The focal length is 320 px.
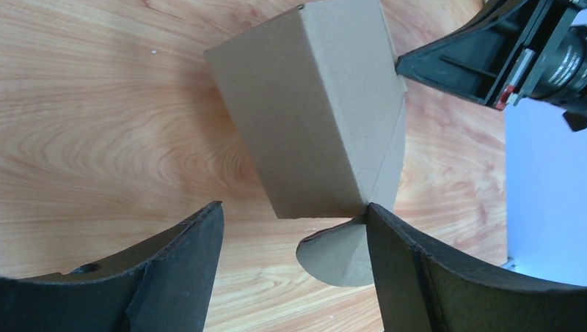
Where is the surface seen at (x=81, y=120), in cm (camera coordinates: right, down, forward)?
(-10.5, -2.2, 15.6)

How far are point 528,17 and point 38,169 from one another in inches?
13.13

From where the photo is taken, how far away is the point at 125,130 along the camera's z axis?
0.558 ft

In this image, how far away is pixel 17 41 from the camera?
142mm

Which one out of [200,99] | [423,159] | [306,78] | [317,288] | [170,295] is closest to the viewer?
[170,295]

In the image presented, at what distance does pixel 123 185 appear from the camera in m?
0.168

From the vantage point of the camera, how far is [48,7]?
0.149 meters

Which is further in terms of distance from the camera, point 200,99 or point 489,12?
point 489,12

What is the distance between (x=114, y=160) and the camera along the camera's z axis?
0.165 metres

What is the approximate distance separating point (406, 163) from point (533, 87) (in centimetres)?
15.4

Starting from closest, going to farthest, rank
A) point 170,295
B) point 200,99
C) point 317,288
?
point 170,295
point 200,99
point 317,288

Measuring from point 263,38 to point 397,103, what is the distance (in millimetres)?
148

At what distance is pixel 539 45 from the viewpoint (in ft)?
0.810

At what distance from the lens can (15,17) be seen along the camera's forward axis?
0.464 ft

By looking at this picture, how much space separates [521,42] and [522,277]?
0.819ft

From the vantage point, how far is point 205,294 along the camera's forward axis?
0.119 m

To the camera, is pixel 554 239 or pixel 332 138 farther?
pixel 554 239

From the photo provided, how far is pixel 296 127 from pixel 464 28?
0.223 meters

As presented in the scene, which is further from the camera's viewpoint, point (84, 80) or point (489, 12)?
point (489, 12)

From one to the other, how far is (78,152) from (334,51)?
132mm

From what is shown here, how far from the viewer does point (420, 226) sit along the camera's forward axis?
1.318ft

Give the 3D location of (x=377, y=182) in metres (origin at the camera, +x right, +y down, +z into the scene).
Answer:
(0.044, 0.009, 0.167)

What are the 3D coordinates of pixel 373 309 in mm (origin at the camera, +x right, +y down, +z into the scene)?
(82, 148, 322)
